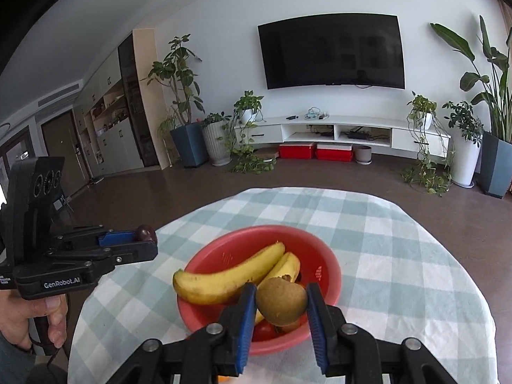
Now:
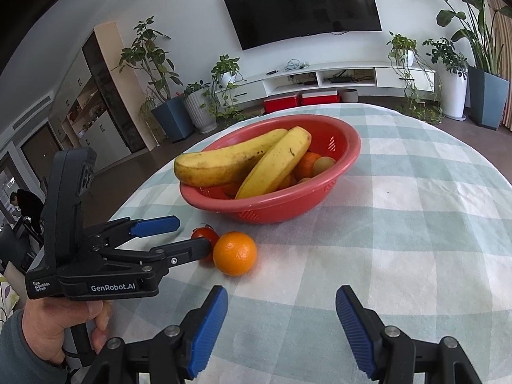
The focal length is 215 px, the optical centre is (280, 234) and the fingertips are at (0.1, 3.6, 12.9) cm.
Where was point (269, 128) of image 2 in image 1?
[263, 242]
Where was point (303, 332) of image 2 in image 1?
out of view
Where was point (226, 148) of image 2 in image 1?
[219, 274]
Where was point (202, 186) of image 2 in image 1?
[196, 304]
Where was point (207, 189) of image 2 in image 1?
[200, 308]
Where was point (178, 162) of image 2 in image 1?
[177, 282]
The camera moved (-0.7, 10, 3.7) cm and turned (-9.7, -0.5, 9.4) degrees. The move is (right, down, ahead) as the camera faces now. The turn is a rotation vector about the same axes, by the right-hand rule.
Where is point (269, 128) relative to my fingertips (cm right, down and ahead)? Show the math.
Match in image 1: (263, 242)
Lens distortion: too large to triangulate
Depth ≈ 27.3 cm
Right of the camera ≈ -1.5 cm
Down from the camera ≈ -14.8 cm
From the fingertips = (right, down, depth) − fingertips = (-1.5, -14.8, 27.3) − (0.1, 3.6, 12.9) = (-1.6, -18.4, 14.4) cm
If I closed now, would that point be between the fingertips? no
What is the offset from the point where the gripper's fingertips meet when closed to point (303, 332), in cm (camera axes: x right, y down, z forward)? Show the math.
Match in image 1: out of view, so can't triangulate
Depth ≈ 13.5 cm
Right of the camera ≈ 1.6 cm
Down from the camera ≈ 6.7 cm
From the fingertips = (right, down, depth) − fingertips = (1.6, 6.7, 13.5) − (0.1, 3.6, 12.9) = (1.5, 3.1, 0.6) cm
If I closed now, would that point be between the fingertips? no
